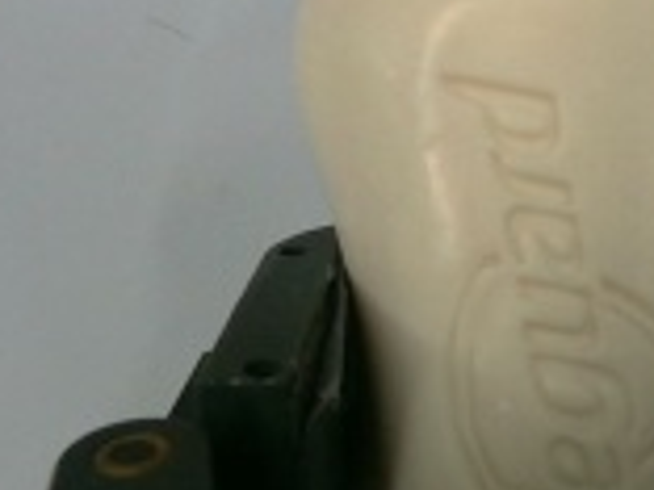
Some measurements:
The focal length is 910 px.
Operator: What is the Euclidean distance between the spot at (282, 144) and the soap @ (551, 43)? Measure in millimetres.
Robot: The straight-line distance between the spot at (282, 144) and the soap @ (551, 43) is 80 mm.
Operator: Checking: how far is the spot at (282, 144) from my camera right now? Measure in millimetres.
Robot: From the look of it, the spot at (282, 144) is 154 mm from the camera.
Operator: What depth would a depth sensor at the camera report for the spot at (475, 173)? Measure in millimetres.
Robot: The camera depth at the spot at (475, 173) is 81 mm.
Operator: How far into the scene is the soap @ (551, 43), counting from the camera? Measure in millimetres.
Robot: From the viewpoint of this photo, the soap @ (551, 43) is 78 mm away.
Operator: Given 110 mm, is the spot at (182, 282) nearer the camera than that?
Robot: no
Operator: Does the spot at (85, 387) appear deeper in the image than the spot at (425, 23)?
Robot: yes
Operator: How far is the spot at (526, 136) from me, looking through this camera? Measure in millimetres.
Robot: The camera depth at the spot at (526, 136) is 79 mm.
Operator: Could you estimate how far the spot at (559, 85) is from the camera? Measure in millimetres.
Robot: Relative to the camera, the spot at (559, 85) sits at a depth of 78 mm.
